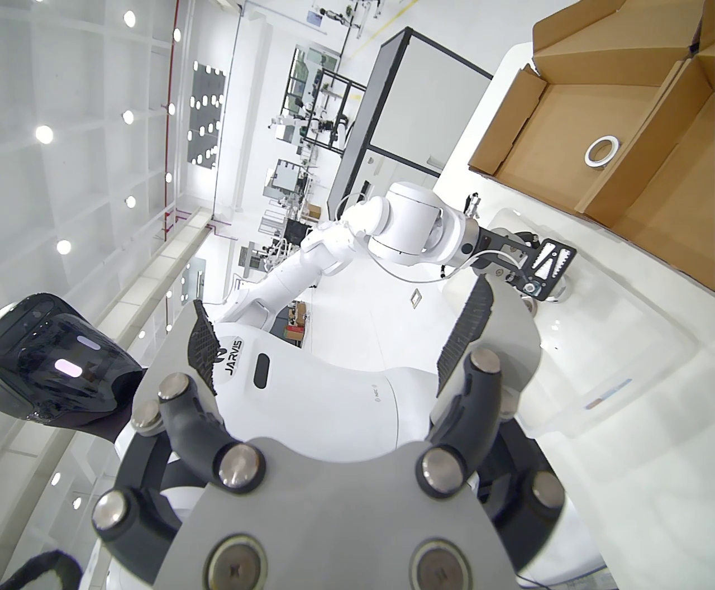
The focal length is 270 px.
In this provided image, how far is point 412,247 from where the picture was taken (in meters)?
0.352

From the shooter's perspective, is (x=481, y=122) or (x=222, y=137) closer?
(x=481, y=122)

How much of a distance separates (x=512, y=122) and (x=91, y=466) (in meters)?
6.258

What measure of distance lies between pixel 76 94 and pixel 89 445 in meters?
4.860

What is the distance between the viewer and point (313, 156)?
4196 millimetres

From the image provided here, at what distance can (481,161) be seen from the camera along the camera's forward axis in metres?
0.588

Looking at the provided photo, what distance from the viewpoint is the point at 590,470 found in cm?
31.1

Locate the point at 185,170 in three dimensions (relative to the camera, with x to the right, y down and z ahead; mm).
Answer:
(-3190, -2349, 5358)

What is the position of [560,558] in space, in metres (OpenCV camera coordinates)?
(0.313, 0.388, 0.333)

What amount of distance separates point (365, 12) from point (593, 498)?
18.660ft

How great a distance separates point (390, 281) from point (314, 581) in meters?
2.786

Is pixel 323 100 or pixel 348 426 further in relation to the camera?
pixel 323 100

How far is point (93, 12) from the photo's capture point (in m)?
2.819

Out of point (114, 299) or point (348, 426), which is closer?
point (348, 426)

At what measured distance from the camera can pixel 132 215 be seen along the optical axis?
15.510ft

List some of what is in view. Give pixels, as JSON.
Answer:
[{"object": "white ring", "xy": [603, 151]}]

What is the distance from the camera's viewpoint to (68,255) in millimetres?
3693

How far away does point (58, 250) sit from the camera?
3.506 meters
